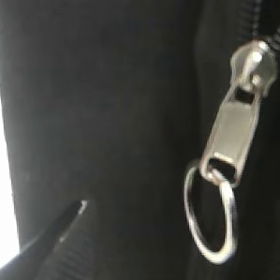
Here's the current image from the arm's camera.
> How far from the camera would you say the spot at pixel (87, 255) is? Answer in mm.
Around 107 mm.
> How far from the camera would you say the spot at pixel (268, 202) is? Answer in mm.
Around 126 mm.
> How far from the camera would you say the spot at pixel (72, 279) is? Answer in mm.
Around 97 mm.
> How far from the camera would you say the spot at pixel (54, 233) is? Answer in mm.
Around 99 mm.
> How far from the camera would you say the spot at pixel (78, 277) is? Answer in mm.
Around 101 mm.
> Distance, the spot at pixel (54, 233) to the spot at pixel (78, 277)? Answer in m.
~0.011 m
